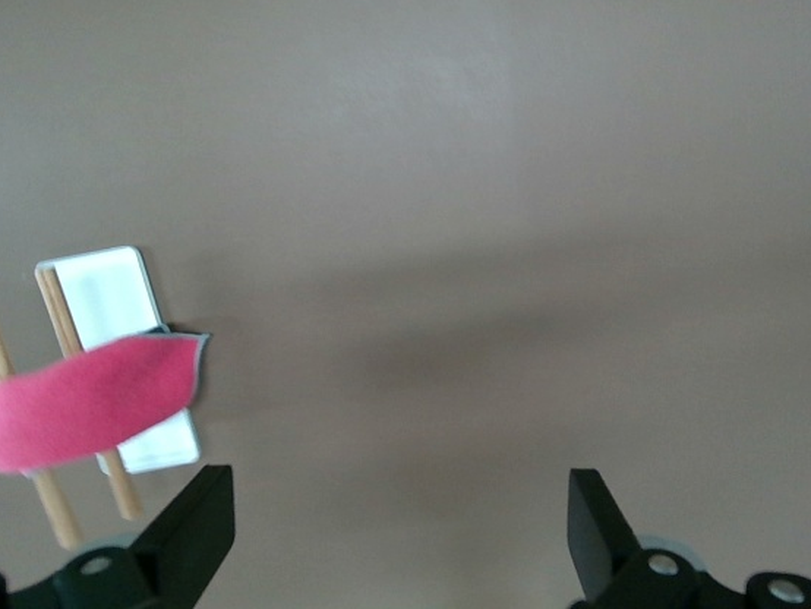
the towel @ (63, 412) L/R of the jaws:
Left
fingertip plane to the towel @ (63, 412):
0.291 metres
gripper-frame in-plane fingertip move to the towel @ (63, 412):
0.300 metres left and 0.085 metres down
